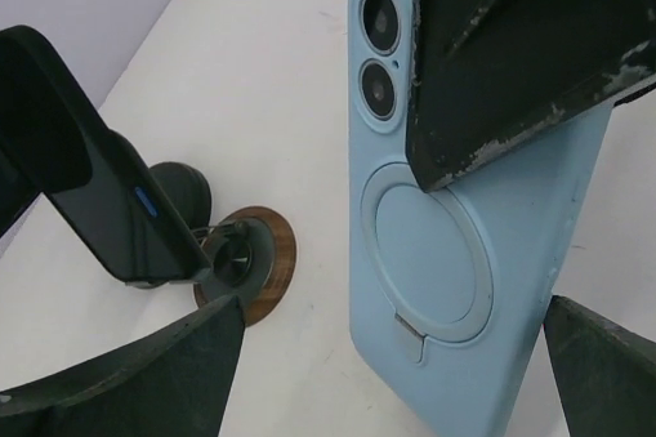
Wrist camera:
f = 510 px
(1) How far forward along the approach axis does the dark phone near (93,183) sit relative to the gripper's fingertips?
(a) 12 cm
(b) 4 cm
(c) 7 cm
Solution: a
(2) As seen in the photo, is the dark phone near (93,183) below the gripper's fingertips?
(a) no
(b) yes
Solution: a
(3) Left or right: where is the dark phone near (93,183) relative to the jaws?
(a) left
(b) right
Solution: a
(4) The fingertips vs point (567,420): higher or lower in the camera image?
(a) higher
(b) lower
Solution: a
